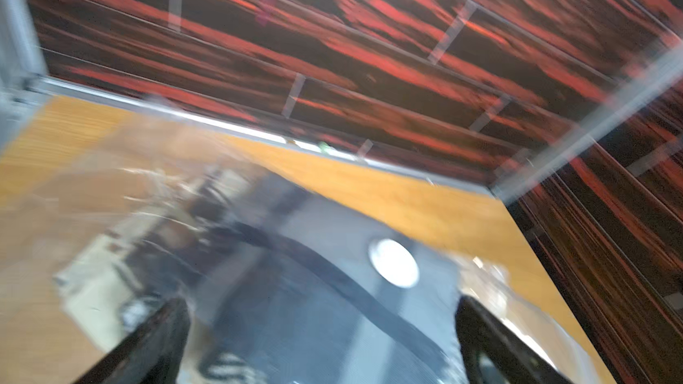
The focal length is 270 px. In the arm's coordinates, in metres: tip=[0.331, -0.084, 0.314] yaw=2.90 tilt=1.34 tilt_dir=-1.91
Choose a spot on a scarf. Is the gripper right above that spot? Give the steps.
Scarf: pixel (296, 309)
Going straight down, the gripper lands: below the picture
Gap right in the picture: about 0.055 m
Gap up in the picture: about 0.064 m
Picture right, in the arm's axes = (cos(yaw), sin(yaw)) = (cos(2.90), sin(2.90)) = (-0.971, 0.239)
Picture up, in the arm's axes = (-sin(yaw), cos(yaw)) = (-0.239, -0.971)
Move = gap right * picture right + gap up * picture up = 0.055 * (-0.971, 0.239) + 0.064 * (-0.239, -0.971) = (-0.069, -0.049) m
Target = tip + move = (0.331, -0.084) + (-0.069, -0.049) = (0.262, -0.133) m
Distance to move = sqrt((-0.069)^2 + (-0.049)^2) = 0.085 m
Lined up (within 0.02 m)? 0.085 >= 0.02, so no
